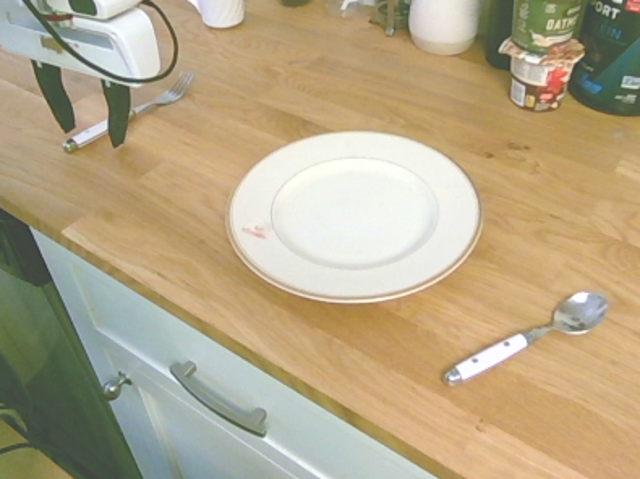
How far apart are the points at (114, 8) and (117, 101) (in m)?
0.118
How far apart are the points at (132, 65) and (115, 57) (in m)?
0.022
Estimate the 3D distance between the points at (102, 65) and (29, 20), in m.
0.097
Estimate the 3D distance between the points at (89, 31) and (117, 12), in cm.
5.1
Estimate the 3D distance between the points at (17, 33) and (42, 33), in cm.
4.0
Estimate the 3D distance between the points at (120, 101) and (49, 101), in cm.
10.7
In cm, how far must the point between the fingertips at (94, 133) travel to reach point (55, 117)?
4.8
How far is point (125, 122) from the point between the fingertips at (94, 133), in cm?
5.9
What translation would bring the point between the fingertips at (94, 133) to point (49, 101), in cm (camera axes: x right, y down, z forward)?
-4.6, -3.7, -1.7
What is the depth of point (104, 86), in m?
0.697
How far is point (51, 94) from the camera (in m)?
0.740
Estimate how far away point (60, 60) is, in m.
0.691
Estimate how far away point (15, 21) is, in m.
0.691
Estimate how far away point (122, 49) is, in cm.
63.9
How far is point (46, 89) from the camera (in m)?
0.739
